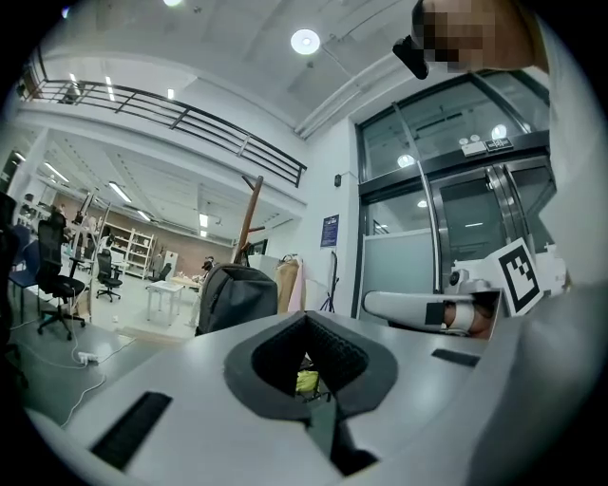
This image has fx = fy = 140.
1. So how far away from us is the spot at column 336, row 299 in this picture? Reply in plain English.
The spot at column 336, row 299 is at a depth of 1.7 m.
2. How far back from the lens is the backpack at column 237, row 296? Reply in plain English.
The distance from the camera to the backpack at column 237, row 296 is 0.4 m.
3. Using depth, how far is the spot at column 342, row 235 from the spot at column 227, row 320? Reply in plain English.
Taking depth into account, the spot at column 342, row 235 and the spot at column 227, row 320 are 1.7 m apart.
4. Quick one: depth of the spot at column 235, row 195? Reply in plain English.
The distance from the camera to the spot at column 235, row 195 is 2.2 m.
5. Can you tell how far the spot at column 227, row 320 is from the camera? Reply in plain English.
Relative to the camera, the spot at column 227, row 320 sits at a depth of 0.4 m.
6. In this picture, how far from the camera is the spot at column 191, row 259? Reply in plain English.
The camera is separated from the spot at column 191, row 259 by 4.9 m.
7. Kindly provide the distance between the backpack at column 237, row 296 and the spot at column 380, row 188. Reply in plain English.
Straight-line distance, the backpack at column 237, row 296 to the spot at column 380, row 188: 2.2 m.
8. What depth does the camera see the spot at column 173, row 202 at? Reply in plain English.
The z-distance from the camera to the spot at column 173, row 202 is 3.1 m.
